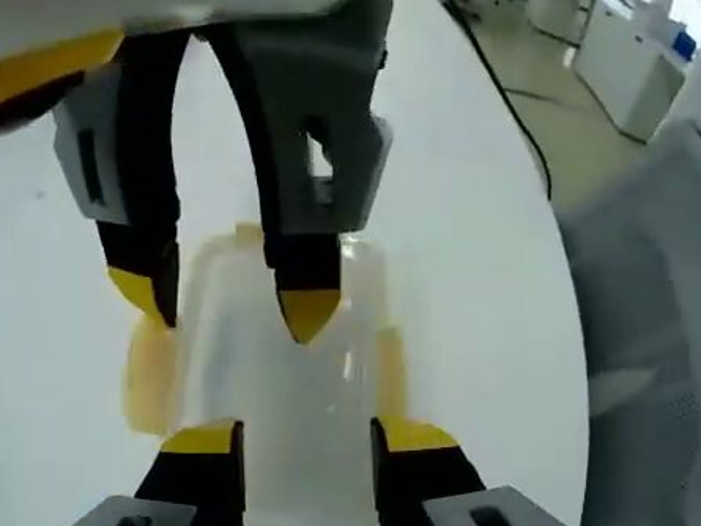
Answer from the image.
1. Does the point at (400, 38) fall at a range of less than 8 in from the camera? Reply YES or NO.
NO
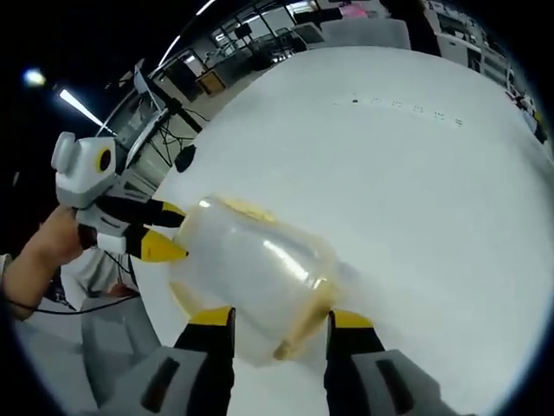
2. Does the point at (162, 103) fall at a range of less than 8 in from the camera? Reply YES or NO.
NO
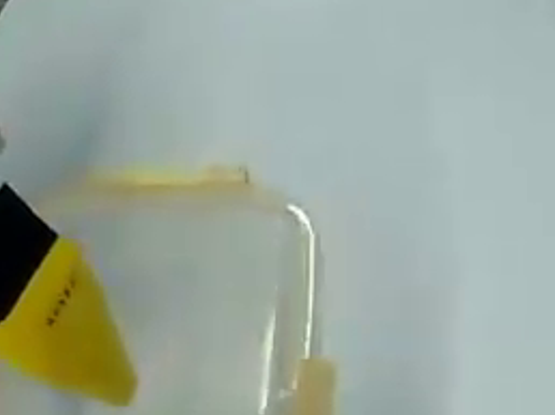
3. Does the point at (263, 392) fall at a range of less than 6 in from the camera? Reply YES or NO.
NO
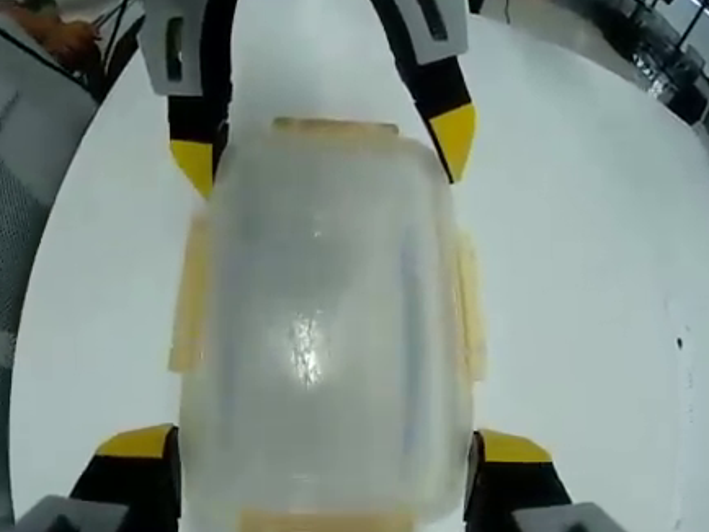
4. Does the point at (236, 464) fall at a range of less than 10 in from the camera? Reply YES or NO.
YES
